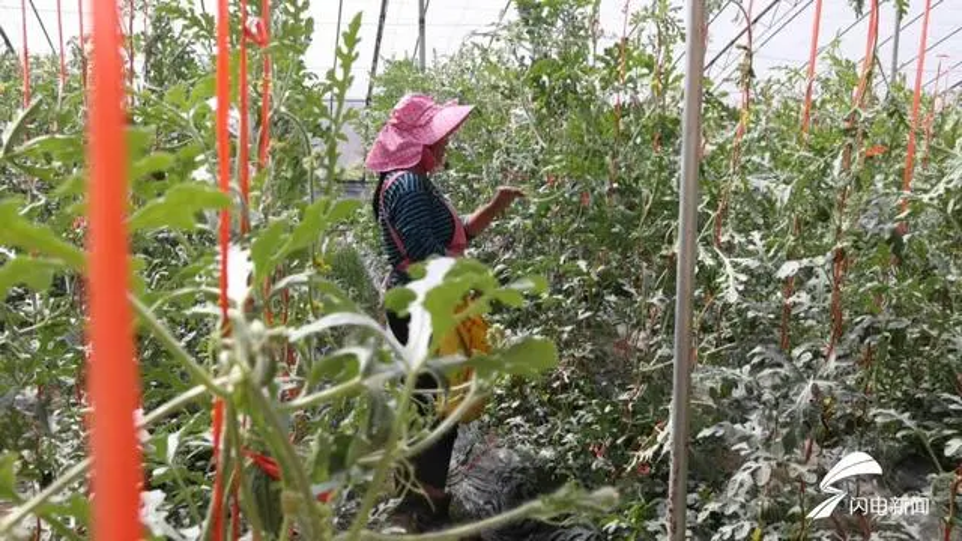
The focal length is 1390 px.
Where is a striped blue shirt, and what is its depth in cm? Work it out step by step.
Pixel: (414, 221)
Opposite edges: (405, 283), (418, 175)
Size in pixels = √((418 - 405)² + (283 - 175)²) = 109 px
Actual size ≈ 39.2 cm
Distance = focal length · actual size / size in pixels = 1390 · 39.2 / 109 = 499.9 cm
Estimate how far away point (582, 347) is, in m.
5.392
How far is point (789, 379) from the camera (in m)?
4.056
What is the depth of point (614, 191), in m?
5.016
